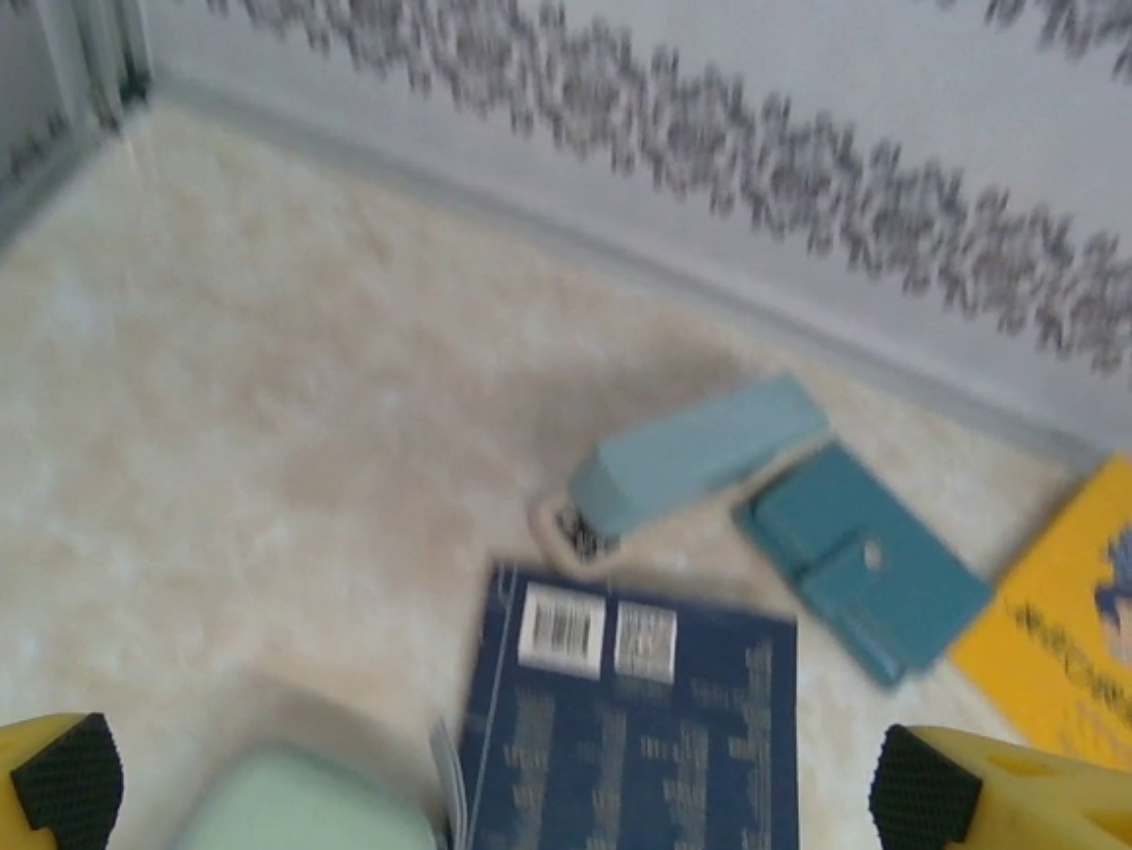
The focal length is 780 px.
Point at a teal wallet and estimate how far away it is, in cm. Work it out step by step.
Position in the image: (893, 593)
Opposite edges: (778, 479), (945, 647)
Size in pixels = sqrt((945 - 778)^2 + (647 - 479)^2) = 237 px
Physical size ≈ 10.4 cm
Depth = focal length * physical size / size in pixels = 780 * 10.4 / 237 = 34.2 cm
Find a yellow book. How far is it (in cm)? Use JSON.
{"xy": [1046, 652], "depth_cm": 36.1}
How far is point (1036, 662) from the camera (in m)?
0.357
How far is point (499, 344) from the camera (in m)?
0.397
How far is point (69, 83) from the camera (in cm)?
43.3
